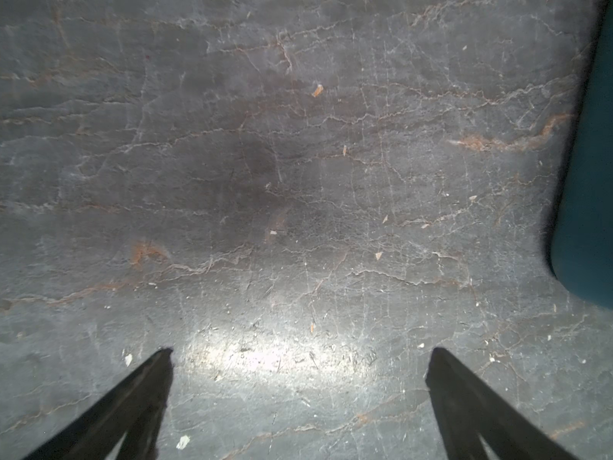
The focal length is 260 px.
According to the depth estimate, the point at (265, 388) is 17 cm from the camera.
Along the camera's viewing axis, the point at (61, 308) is 14 cm out.
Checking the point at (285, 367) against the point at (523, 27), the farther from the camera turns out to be the point at (523, 27).
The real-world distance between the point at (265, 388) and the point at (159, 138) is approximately 16 cm.
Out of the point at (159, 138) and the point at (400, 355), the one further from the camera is the point at (400, 355).
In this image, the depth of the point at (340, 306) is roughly 18 cm.
